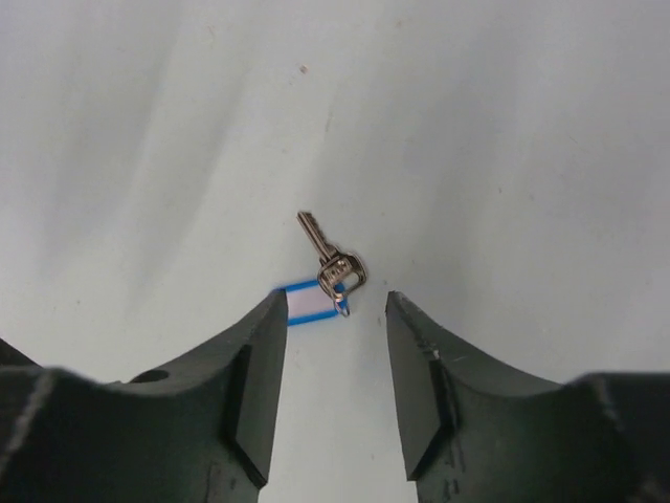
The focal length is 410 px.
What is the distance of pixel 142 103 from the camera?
0.265 metres

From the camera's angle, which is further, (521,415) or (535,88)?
(535,88)

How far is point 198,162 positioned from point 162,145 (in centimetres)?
3.1

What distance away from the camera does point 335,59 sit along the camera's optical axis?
0.223m

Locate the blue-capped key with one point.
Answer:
(335, 270)

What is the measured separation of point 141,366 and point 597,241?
26.8cm

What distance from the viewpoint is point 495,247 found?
0.195 m

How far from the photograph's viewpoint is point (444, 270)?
20.3 cm

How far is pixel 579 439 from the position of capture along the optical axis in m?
0.037

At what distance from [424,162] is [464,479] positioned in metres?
0.163

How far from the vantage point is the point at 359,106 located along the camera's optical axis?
21.8 cm

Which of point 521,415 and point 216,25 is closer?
point 521,415

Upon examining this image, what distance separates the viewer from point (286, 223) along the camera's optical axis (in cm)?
23.0

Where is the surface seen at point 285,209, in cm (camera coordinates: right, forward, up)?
(-3.1, 23.1, 2.5)

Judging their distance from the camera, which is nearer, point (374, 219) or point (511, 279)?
point (511, 279)

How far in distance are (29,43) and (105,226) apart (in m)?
0.157

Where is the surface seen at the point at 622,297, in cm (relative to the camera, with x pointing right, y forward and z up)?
(12.4, 17.8, -1.9)

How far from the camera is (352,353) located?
21.7 cm
